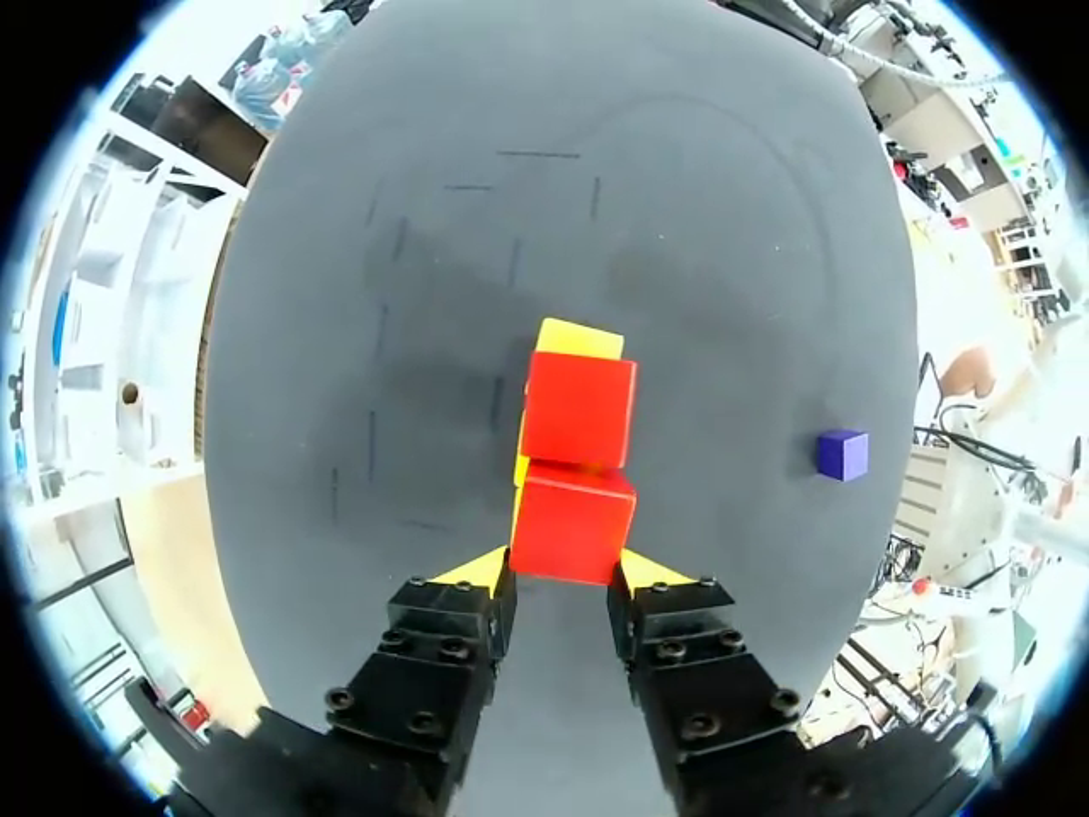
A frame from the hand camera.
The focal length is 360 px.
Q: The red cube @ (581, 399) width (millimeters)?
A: 29 millimeters
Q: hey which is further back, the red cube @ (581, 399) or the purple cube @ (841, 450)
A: the purple cube
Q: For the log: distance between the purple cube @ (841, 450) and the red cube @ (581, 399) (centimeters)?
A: 21.3 centimeters
